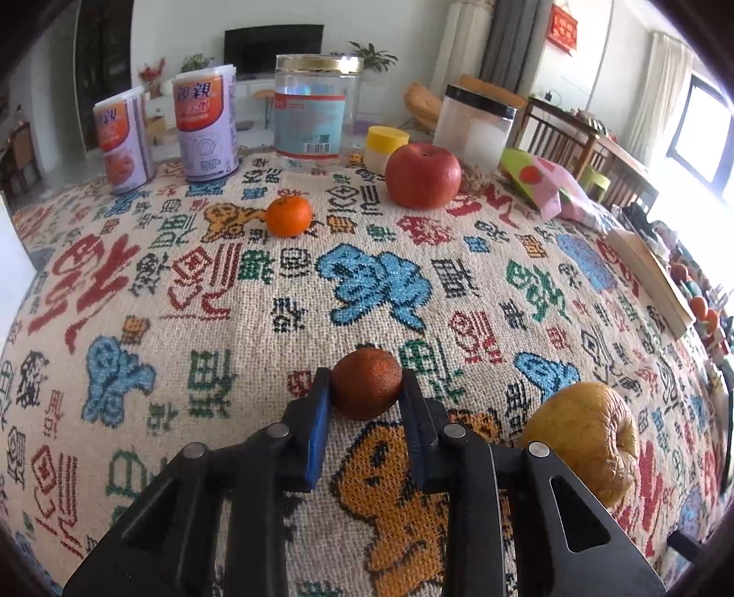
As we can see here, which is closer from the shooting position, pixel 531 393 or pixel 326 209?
pixel 531 393

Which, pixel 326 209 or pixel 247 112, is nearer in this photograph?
pixel 326 209

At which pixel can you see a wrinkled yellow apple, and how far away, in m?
(580, 443), 0.077 m

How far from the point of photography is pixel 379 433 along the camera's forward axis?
0.392 feet

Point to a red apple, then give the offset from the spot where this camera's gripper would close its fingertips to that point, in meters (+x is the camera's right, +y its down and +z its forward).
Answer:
(422, 176), offset (0.050, -0.141, 0.085)

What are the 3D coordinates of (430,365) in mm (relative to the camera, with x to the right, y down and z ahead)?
(36, 33, 147)

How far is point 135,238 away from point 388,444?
0.808 ft

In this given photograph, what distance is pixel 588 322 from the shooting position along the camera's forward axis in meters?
0.188

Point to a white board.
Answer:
(9,239)

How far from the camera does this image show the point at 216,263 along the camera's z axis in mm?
174

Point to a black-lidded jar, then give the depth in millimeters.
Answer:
(475, 126), 246 millimeters

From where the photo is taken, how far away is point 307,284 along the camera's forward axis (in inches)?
6.69

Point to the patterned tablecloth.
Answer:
[275,285]

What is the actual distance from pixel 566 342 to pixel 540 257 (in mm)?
101

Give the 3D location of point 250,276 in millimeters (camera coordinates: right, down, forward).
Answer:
(-71, -17, 168)

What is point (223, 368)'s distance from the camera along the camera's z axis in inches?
5.02

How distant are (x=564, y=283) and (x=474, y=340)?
0.465 ft

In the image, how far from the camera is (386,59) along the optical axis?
1.833 meters

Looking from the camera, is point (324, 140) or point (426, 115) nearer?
point (324, 140)

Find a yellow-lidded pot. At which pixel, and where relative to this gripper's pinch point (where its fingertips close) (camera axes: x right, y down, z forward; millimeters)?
(385, 147), offset (24, -200, 137)

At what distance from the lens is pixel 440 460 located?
0.224ft

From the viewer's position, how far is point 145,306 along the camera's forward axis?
5.57 inches

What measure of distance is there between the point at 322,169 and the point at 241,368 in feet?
0.747
